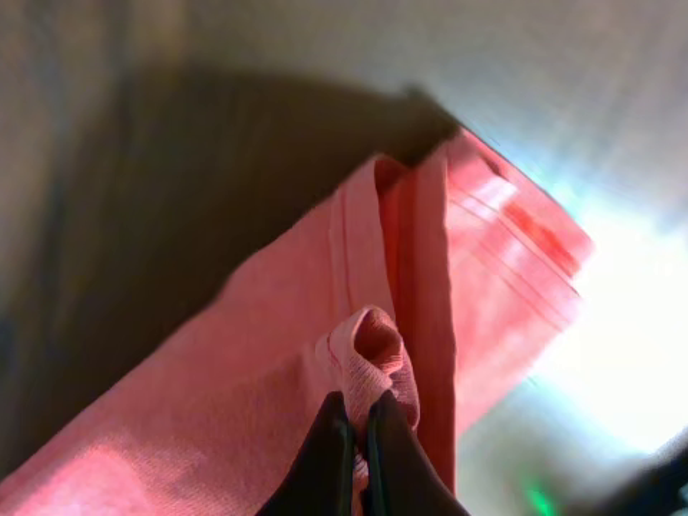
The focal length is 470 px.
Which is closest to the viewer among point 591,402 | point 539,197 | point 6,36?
point 6,36

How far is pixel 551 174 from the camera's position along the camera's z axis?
196mm

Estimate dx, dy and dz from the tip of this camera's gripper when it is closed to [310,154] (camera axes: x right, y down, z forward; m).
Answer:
(-0.015, -0.074, 0.083)

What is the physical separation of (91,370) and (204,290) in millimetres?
68

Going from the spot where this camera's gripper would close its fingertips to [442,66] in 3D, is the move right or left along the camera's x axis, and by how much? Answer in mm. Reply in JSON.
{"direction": "right", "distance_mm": 33}

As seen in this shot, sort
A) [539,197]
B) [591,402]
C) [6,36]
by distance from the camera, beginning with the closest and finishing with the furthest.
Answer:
1. [6,36]
2. [539,197]
3. [591,402]

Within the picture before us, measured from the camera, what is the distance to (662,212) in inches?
8.44

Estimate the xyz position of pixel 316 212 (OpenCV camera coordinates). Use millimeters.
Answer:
(-11, -18, 183)

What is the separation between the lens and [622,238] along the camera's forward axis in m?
0.219

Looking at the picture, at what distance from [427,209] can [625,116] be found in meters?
0.095

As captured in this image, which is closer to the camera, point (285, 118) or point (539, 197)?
point (285, 118)

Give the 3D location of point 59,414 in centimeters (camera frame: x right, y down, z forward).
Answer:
(-13.5, 7.4, 22.3)

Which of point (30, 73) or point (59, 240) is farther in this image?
point (59, 240)

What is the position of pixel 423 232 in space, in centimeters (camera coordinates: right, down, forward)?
(3.0, -0.9, 17.4)

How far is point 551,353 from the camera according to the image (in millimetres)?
249

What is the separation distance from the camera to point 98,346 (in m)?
0.207

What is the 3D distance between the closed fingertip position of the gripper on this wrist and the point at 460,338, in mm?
141

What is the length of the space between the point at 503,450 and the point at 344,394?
0.240 meters

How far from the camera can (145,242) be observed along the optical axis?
0.187 meters

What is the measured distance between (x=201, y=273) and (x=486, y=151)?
0.417 ft

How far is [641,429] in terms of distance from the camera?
298 mm

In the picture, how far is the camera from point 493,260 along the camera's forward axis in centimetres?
20.8

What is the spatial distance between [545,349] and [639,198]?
0.087 m

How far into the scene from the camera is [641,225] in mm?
216

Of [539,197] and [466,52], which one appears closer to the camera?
[466,52]

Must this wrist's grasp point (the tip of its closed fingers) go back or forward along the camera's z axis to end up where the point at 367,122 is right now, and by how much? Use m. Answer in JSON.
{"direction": "forward", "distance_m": 0.080}

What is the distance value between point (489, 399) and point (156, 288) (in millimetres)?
183
